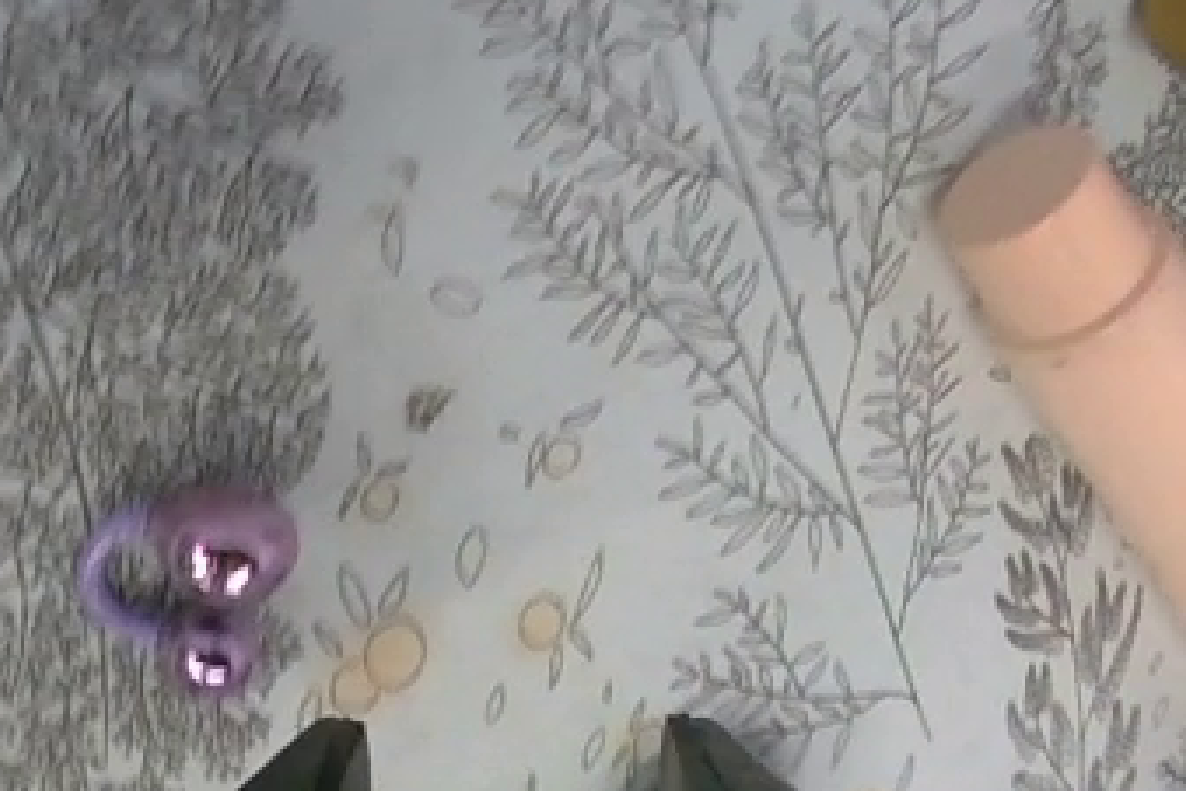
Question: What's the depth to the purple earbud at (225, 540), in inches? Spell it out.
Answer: Eight inches.

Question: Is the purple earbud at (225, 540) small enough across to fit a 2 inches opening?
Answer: Yes.

